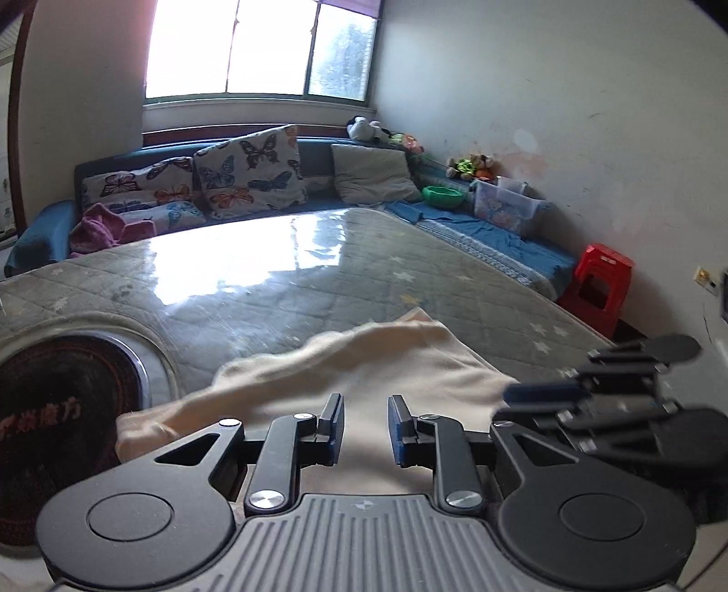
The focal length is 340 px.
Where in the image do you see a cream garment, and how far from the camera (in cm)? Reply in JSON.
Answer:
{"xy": [373, 374], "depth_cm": 24.2}

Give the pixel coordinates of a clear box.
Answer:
[505,205]

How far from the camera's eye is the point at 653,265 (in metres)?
1.35

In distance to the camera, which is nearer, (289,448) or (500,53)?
(289,448)

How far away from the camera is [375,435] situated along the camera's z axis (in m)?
0.19

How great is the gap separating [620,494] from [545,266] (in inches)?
64.22

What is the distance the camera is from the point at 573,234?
5.612ft

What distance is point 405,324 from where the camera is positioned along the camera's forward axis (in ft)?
0.92

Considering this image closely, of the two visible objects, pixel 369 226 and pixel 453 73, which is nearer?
pixel 369 226

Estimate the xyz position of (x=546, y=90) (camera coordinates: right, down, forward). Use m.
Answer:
(1.122, -1.434, 1.520)

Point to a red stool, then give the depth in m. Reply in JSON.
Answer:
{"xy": [596, 287], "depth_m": 1.455}

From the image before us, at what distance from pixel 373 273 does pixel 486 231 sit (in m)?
1.55

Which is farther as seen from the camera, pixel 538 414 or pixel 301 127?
pixel 301 127

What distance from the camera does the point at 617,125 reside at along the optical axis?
49.98 inches

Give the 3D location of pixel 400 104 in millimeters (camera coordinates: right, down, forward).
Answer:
(294, -1837, 2448)

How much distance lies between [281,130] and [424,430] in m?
1.93

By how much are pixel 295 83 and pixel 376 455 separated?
298.9 centimetres

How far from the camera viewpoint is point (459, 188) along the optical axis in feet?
6.73

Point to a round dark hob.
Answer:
(59,410)

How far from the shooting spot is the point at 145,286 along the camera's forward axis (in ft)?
1.10

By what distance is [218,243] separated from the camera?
450 millimetres
